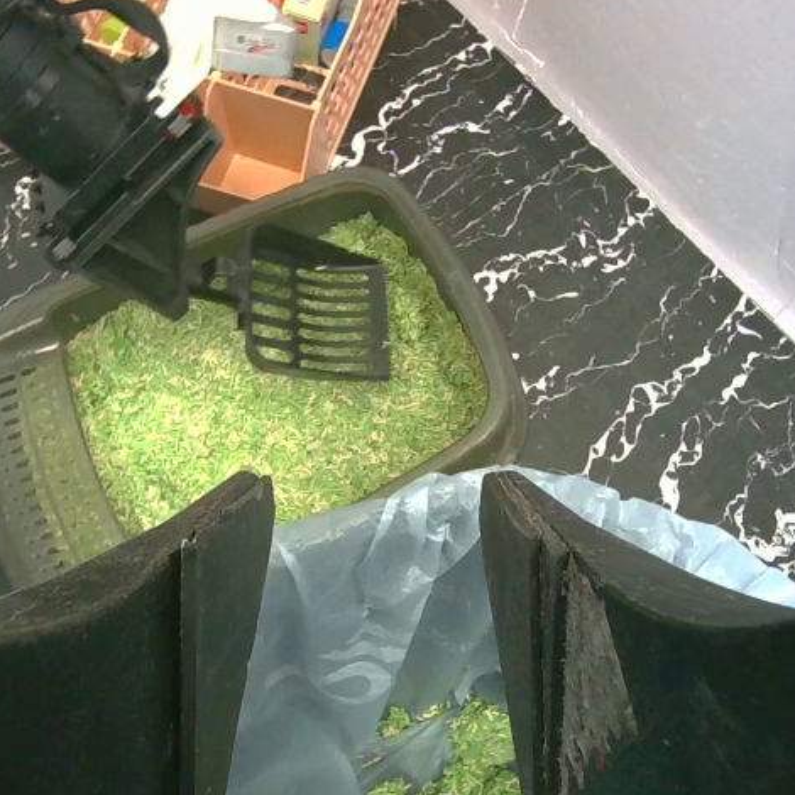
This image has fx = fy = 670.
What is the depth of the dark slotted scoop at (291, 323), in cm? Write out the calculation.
Physical size ≈ 9.5 cm
Edge pixels: (284, 372), (305, 237)
Size in the image = √((305 − 284)² + (372 − 237)²) = 137 px
Distance from the camera = focal length × physical size / size in the image = 670 × 9.5 / 137 = 46.5 cm
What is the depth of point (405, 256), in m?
0.53
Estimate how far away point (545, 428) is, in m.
0.52
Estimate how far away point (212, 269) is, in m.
0.39
